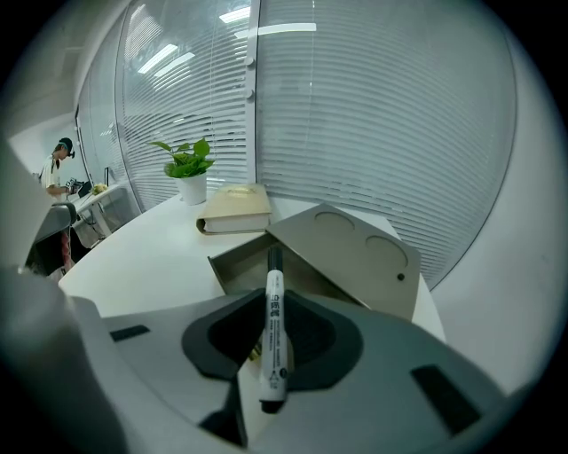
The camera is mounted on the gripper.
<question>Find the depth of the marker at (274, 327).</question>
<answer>I'd say 0.089 m.</answer>
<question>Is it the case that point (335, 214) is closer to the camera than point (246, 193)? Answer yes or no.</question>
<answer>Yes.</answer>
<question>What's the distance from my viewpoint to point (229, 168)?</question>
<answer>Depth: 0.454 m.</answer>
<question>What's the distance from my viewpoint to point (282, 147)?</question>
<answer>Roughly 0.381 m from the viewpoint.</answer>
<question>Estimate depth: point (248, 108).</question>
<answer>Its depth is about 0.315 m.</answer>
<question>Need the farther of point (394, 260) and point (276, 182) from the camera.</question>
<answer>It's point (276, 182).</answer>
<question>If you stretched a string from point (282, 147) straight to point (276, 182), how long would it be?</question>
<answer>0.116 m or so.</answer>
